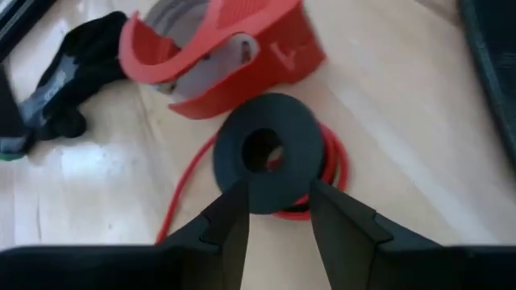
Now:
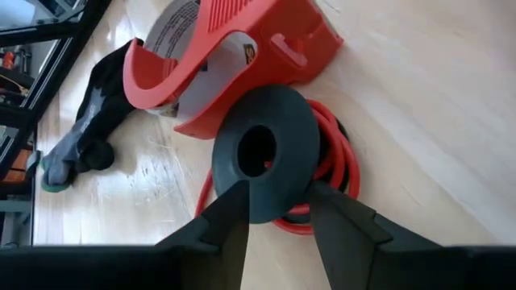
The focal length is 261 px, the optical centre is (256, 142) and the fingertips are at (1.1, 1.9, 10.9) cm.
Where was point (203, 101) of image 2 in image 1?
[200, 85]
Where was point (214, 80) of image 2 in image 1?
[214, 69]
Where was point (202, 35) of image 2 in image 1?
[211, 28]
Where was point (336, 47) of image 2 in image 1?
[320, 59]
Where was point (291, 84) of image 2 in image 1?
[280, 83]
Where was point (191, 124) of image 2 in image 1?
[186, 105]
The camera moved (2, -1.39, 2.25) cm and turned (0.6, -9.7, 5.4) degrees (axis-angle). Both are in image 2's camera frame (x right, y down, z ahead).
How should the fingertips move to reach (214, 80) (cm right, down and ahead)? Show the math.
In image 1: (214, 69)
Lens distortion: small
Without the rotation = (214, 69) rotated by (-0.6, 9.7, -5.4) degrees = (252, 75)
Disparity in x = 252 - 214 = 38 px
Pixels from centre = 252 - 256 = -4 px
Depth = (focal length · move right - pixels from centre · move ahead) / disparity = (261 · 2 - (-4) · 2.25) / 38 = (522 - (-9)) / 38 = 531 / 38 = 14.0 cm
Right of the camera = (x - centre x) · depth / focal length = (214 - 256) · 14.0 / 261 = -2.3 cm
Down from the camera = (y - centre y) · depth / focal length = (80 - 142) · 14.0 / 261 = -3.3 cm
Offset = (right, down, depth) - fingertips = (-2.3, -3.3, 14.0) - (1.1, 1.9, 10.9) = (-3.4, -5.2, 3.1) cm
Between the fingers? no
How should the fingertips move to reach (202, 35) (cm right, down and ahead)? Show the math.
In image 1: (211, 28)
Lens distortion: small
Without the rotation = (211, 28) rotated by (-0.6, 9.7, -5.4) degrees = (246, 36)
Disparity in x = 246 - 202 = 44 px
Pixels from centre = 246 - 256 = -10 px
Depth = (focal length · move right - pixels from centre · move ahead) / disparity = (261 · 2 - (-10) · 2.25) / 44 = (522 - (-22.5)) / 44 = 544.5 / 44 = 12.4 cm
Right of the camera = (x - centre x) · depth / focal length = (202 - 256) · 12.4 / 261 = -2.6 cm
Down from the camera = (y - centre y) · depth / focal length = (35 - 142) · 12.4 / 261 = -5.1 cm
Offset = (right, down, depth) - fingertips = (-2.6, -5.1, 12.4) - (1.1, 1.9, 10.9) = (-3.7, -7.0, 1.5) cm
Between the fingers? no
